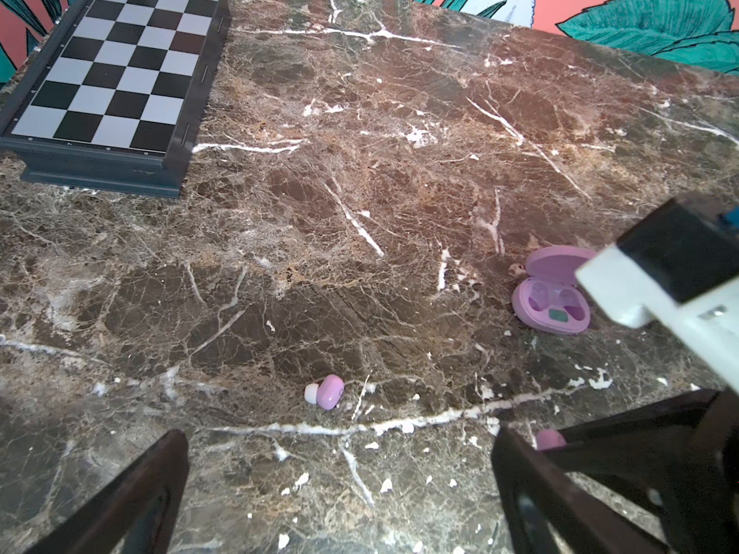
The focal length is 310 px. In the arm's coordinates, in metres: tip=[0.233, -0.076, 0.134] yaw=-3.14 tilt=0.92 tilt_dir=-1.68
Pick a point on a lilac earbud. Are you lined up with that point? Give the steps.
Lilac earbud: pixel (325, 395)
Going straight down, the gripper lands at: (306, 437)
Offset right in the picture ≈ 0.011 m
Offset up in the picture ≈ 0.023 m
Picture right, in the arm's axes = (cos(yaw), sin(yaw)) = (cos(-3.14), sin(-3.14)) = (-1.000, -0.002)
Picture up, in the arm's axes = (-sin(yaw), cos(yaw)) = (0.002, -1.000)
Move = offset right * picture right + offset up * picture up = 0.011 * (-1.000, -0.002) + 0.023 * (0.002, -1.000) = (-0.011, -0.023) m
Target = tip + move = (0.233, -0.076) + (-0.011, -0.023) = (0.222, -0.099) m
Length of the move = sqrt((-0.011)^2 + (-0.023)^2) = 0.025 m
Lined up (within 0.02 m)? 0.025 >= 0.02, so no
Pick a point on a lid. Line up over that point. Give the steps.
Lid: pixel (553, 264)
Going straight down, the gripper lands at: (306, 437)
Offset right in the picture ≈ 0.184 m
Offset up in the picture ≈ 0.110 m
Picture right, in the arm's axes = (cos(yaw), sin(yaw)) = (cos(-3.14), sin(-3.14)) = (-1.000, -0.002)
Picture up, in the arm's axes = (-sin(yaw), cos(yaw)) = (0.002, -1.000)
Move = offset right * picture right + offset up * picture up = 0.184 * (-1.000, -0.002) + 0.110 * (0.002, -1.000) = (-0.184, -0.110) m
Target = tip + move = (0.233, -0.076) + (-0.184, -0.110) = (0.049, -0.186) m
Length of the move = sqrt((-0.184)^2 + (-0.110)^2) = 0.214 m
Lined up to begin with (within 0.02 m)? 0.214 >= 0.02, so no
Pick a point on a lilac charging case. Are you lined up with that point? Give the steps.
Lilac charging case: pixel (550, 304)
Going straight down, the gripper lands at: (306, 437)
Offset right in the picture ≈ 0.193 m
Offset up in the picture ≈ 0.087 m
Picture right, in the arm's axes = (cos(yaw), sin(yaw)) = (cos(-3.14), sin(-3.14)) = (-1.000, -0.002)
Picture up, in the arm's axes = (-sin(yaw), cos(yaw)) = (0.002, -1.000)
Move = offset right * picture right + offset up * picture up = 0.193 * (-1.000, -0.002) + 0.087 * (0.002, -1.000) = (-0.193, -0.087) m
Target = tip + move = (0.233, -0.076) + (-0.193, -0.087) = (0.040, -0.163) m
Length of the move = sqrt((-0.193)^2 + (-0.087)^2) = 0.212 m
Lined up (within 0.02 m)? 0.212 >= 0.02, so no
